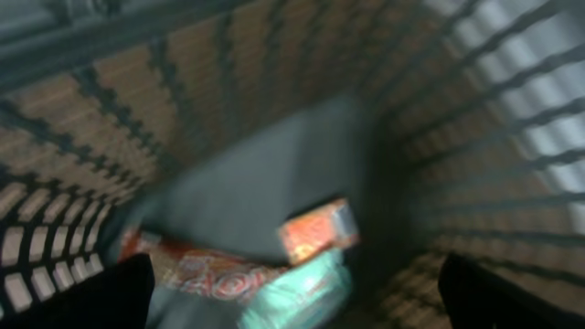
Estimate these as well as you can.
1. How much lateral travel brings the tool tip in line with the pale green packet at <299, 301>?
5 millimetres right
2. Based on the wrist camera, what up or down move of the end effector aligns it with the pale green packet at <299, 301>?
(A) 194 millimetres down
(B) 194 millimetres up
A
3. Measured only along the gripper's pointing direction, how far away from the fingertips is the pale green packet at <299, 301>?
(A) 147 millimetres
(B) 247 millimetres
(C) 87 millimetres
A
